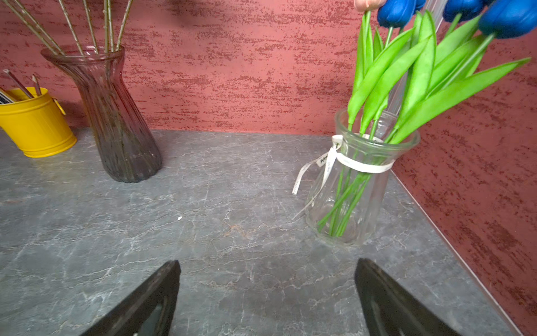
The straight-line distance between the gripper tips and the tulip vase at 348,189 is one hundred eighty-four millimetres.
